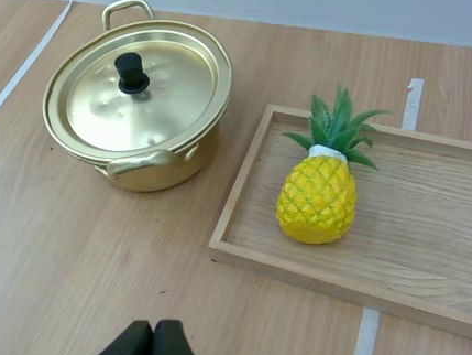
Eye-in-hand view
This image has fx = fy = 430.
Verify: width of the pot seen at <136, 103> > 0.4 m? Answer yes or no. No
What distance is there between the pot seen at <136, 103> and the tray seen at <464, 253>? 0.29 m
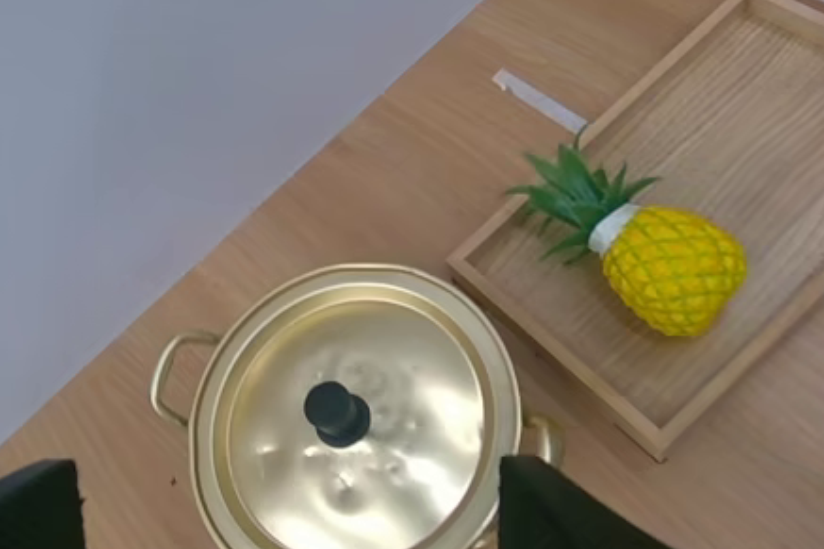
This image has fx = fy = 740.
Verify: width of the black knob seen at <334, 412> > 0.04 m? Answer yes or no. No
